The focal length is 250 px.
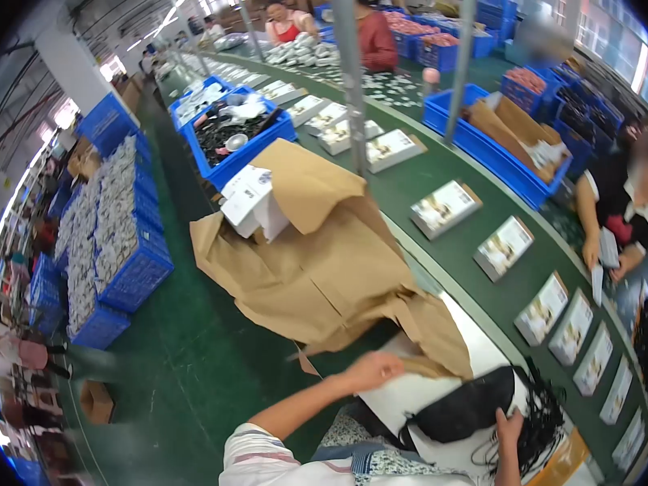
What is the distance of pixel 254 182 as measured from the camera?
2.289 ft

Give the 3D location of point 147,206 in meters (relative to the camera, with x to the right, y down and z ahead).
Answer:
(-1.852, -0.396, 2.116)

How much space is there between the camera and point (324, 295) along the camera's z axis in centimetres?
65.2

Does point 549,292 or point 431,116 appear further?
point 431,116

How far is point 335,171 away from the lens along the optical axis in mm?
631

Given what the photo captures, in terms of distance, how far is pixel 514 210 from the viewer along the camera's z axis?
2.774ft

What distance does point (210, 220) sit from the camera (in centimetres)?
74.6

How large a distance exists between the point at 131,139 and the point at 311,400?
456.1 centimetres

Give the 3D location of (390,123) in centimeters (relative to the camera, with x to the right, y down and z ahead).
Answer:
(29.6, -54.4, 101.0)

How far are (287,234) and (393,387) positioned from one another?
22.04 inches

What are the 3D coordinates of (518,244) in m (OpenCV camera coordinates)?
(0.580, 0.000, 0.577)

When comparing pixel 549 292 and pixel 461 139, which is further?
pixel 461 139

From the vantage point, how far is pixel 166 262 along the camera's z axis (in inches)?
76.45

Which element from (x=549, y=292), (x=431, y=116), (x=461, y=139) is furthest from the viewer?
(x=431, y=116)

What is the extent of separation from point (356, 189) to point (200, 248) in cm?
49.9

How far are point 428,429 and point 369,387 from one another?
0.25 metres

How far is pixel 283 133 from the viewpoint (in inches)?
37.90

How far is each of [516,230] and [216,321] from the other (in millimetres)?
1873

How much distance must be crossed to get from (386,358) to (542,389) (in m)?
0.53

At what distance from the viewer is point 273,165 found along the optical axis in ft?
2.33

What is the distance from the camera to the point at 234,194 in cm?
70.5

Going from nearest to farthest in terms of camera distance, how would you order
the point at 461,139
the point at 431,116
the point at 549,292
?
1. the point at 549,292
2. the point at 461,139
3. the point at 431,116
